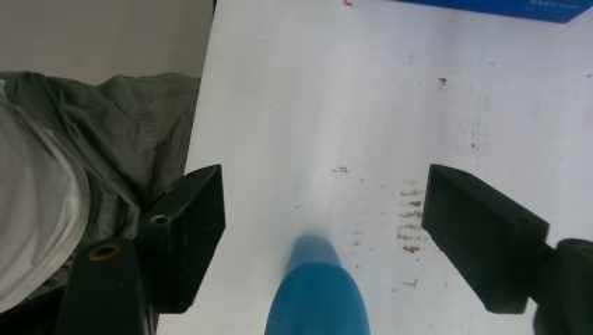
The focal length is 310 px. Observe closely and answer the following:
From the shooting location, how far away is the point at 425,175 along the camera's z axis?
1.009ft

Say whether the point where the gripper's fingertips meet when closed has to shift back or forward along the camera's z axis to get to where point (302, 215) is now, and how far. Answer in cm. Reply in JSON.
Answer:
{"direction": "forward", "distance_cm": 19.2}

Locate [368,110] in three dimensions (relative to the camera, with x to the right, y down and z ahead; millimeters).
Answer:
(75, -59, 317)

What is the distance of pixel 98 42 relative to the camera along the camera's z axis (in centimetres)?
102.3

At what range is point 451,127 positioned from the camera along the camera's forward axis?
31.3 cm

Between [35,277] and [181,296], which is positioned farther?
[35,277]

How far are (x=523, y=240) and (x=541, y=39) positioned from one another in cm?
37.0

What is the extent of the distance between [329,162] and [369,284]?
0.412 ft

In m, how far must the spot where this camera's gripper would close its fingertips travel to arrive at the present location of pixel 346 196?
0.199

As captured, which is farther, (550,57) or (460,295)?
(550,57)

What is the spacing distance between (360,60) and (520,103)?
174 millimetres

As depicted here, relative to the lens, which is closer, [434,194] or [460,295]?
[434,194]

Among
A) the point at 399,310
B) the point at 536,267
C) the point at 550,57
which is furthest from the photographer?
the point at 550,57

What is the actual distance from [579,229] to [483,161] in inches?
4.45

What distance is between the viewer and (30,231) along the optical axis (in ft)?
1.160

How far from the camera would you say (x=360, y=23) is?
329mm

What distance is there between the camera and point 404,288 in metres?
0.294

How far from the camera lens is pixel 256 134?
1.035 ft

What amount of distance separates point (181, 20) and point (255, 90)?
892 mm

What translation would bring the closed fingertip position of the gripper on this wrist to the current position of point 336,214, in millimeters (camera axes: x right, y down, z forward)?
(31, 41, 191)

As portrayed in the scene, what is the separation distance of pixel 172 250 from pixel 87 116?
41.3cm

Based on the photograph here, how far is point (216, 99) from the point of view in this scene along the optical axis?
1.054ft

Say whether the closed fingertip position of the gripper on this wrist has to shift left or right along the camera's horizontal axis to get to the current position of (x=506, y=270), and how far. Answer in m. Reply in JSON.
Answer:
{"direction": "right", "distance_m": 0.039}

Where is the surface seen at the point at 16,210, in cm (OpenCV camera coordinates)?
(-31.3, 4.8, 33.8)

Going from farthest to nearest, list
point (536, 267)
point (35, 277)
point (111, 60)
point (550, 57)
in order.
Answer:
point (111, 60), point (35, 277), point (550, 57), point (536, 267)

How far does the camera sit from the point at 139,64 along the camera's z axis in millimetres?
1010

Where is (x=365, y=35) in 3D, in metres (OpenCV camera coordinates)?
(0.075, -0.142, 0.327)
